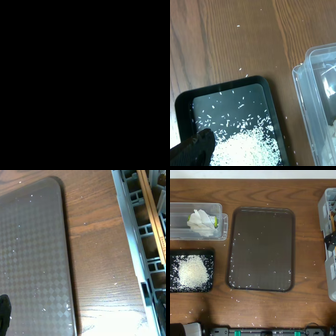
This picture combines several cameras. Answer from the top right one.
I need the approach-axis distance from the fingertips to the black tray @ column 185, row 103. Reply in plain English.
Something like 7.3 inches.

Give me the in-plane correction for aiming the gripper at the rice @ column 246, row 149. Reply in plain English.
That's 2.4 inches left and 7.9 inches down.

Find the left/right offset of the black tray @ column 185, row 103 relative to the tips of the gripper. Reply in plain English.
Around 7.4 inches left.

